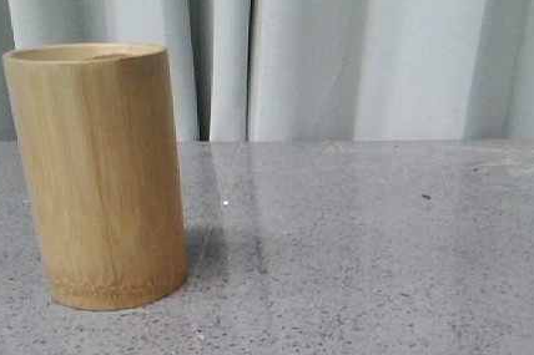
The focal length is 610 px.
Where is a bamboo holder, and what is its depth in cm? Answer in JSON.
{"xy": [91, 101], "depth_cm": 28.5}
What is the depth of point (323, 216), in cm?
46.0
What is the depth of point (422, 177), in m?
0.542
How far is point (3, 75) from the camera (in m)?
0.680
